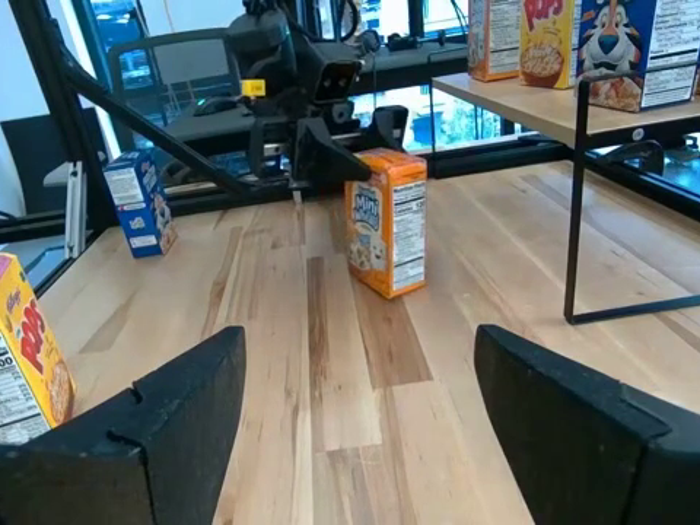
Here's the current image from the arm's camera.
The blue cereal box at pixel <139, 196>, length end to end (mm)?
129
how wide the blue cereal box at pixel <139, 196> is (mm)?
64
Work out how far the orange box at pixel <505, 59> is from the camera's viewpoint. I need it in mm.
543
